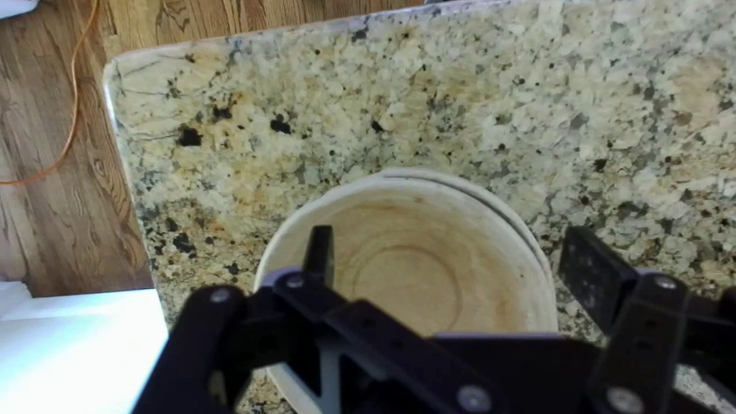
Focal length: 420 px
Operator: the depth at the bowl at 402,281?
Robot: 34.4 centimeters.
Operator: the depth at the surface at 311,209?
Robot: 28.6 centimeters.
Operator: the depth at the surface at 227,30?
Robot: 133.4 centimeters.
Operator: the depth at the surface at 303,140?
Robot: 34.3 centimeters.
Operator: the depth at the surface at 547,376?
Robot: 8.5 centimeters.
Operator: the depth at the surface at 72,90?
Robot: 146.1 centimeters.
